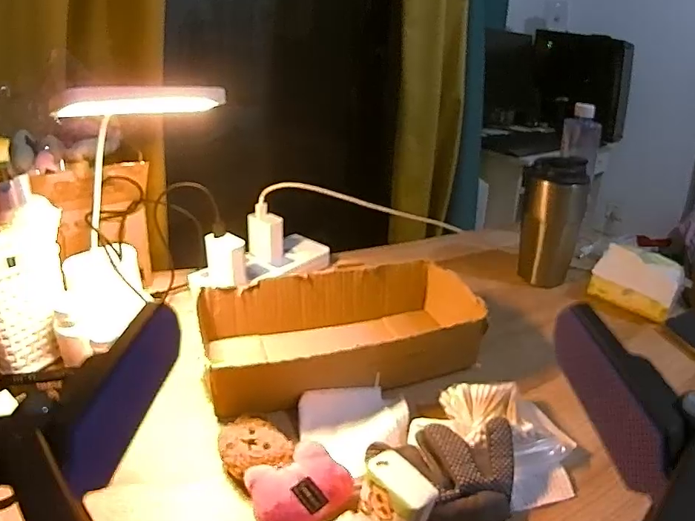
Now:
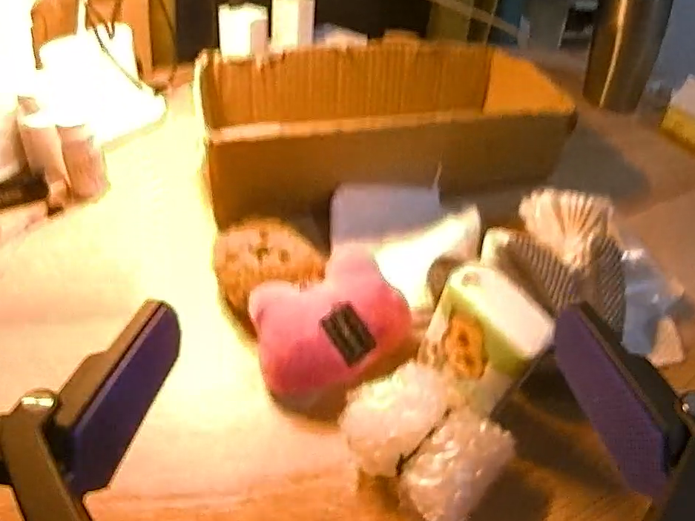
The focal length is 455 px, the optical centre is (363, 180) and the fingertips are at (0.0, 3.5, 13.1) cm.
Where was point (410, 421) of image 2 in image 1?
out of view
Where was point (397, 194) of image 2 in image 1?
[349, 394]
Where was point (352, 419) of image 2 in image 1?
out of view
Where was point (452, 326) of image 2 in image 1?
[372, 491]
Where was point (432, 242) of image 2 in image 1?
[372, 428]
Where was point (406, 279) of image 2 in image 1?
[351, 457]
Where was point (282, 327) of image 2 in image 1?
[266, 492]
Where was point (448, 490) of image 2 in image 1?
out of view
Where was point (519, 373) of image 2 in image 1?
[414, 519]
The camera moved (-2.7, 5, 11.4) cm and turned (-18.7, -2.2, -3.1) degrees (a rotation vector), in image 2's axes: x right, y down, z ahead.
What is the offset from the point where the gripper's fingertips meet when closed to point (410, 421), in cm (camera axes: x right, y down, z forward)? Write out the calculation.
In image 1: out of view, so can't triangulate
Estimated depth ≈ 14.9 cm
Right of the camera ≈ 1.7 cm
Down from the camera ≈ 8.8 cm
Offset = (right, down, depth) - fingertips = (1.7, 8.8, 14.9) - (0.0, 3.5, 13.1) = (1.7, 5.3, 1.8) cm
Would the fingertips close on that exact spot? no
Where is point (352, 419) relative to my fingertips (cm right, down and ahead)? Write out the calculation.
In image 1: out of view, so can't triangulate
Estimated depth ≈ 15.6 cm
Right of the camera ≈ -0.4 cm
Down from the camera ≈ 9.1 cm
Offset = (right, down, depth) - fingertips = (-0.4, 9.1, 15.6) - (0.0, 3.5, 13.1) = (-0.4, 5.6, 2.5) cm
Would the fingertips close on that exact spot? no
